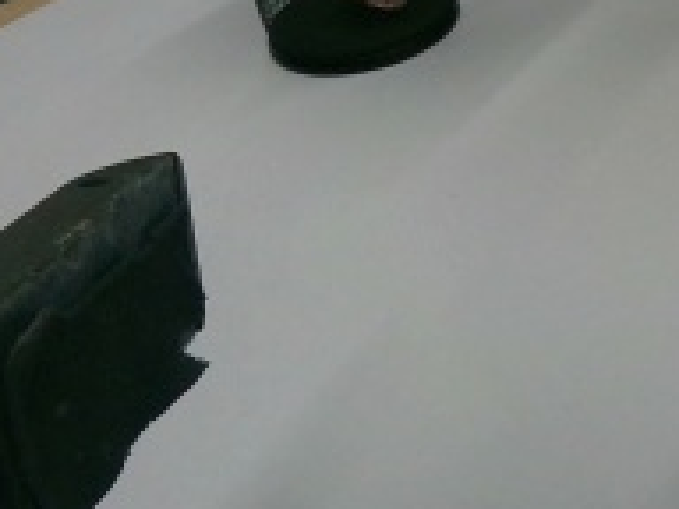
Input: What's the as-the-crow-flies distance from pixel (606, 114) to pixel (76, 284)? Answer in centimeters. Return JSON.
Output: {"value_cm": 20.6}
Input: Which has the larger distance to the camera, pixel (606, 114) or pixel (281, 457)? Return JSON.
Output: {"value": "pixel (606, 114)"}
Input: How far away from the viewer does pixel (76, 284) sit? Answer in centimeters. Return JSON.
Output: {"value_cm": 8.1}
